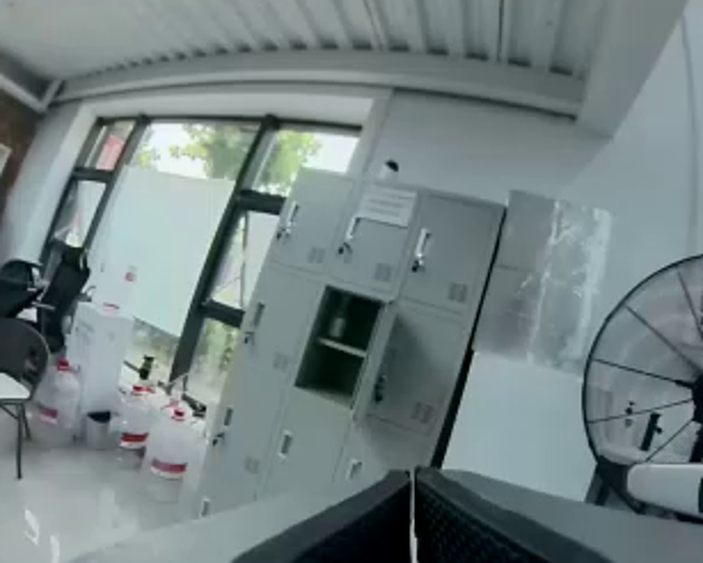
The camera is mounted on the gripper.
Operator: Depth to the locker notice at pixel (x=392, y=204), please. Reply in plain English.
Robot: 1.33 meters, roughly.
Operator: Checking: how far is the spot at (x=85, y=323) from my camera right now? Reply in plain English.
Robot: About 1.96 meters.
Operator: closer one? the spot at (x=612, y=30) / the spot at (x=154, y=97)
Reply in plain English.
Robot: It looks like the spot at (x=612, y=30) is nearer.
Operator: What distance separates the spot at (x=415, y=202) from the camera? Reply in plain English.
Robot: The depth is 1.31 meters.
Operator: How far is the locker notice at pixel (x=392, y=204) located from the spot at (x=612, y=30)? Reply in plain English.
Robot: Roughly 1.19 meters in a straight line.
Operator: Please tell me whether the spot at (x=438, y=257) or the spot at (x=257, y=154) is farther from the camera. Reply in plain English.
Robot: Looks like the spot at (x=257, y=154).
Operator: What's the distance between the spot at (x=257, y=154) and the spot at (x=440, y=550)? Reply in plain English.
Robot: 2.76 meters
